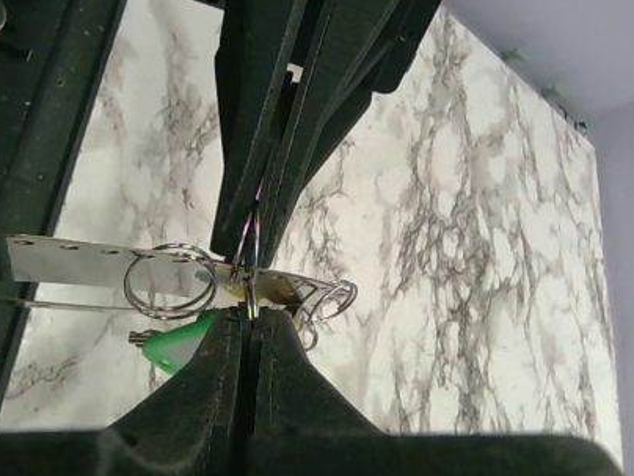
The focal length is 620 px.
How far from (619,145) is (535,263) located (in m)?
0.320

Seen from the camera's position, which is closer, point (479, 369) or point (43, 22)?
point (43, 22)

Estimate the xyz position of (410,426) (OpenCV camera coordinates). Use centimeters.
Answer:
(7.5, 15.3, 50.2)

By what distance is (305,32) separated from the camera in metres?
0.146

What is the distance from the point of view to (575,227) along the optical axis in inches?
31.87

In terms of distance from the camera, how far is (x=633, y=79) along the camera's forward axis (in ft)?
2.873

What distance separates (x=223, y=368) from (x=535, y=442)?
73 millimetres

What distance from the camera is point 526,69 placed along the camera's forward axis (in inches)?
33.97

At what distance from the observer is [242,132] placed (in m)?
0.149

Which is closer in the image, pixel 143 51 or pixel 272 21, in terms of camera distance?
pixel 272 21

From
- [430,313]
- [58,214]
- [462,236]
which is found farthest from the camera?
[462,236]

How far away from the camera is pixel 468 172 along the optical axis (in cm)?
65.9

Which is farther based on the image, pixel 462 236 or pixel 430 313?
pixel 462 236

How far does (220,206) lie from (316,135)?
0.097 feet

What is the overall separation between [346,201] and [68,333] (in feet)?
0.841

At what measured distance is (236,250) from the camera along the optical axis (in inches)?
6.15

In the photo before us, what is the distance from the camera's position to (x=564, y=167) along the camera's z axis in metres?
0.830

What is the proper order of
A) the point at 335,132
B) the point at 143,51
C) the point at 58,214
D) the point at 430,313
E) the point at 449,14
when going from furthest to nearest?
the point at 449,14
the point at 430,313
the point at 143,51
the point at 58,214
the point at 335,132

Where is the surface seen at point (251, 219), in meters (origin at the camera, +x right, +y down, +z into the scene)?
(-0.016, -0.005, 0.155)

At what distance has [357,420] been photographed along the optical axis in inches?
3.13

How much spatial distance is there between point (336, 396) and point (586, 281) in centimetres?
77.9

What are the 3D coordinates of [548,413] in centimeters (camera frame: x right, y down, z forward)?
(24.2, 18.4, 65.4)

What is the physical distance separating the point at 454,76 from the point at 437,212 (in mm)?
182
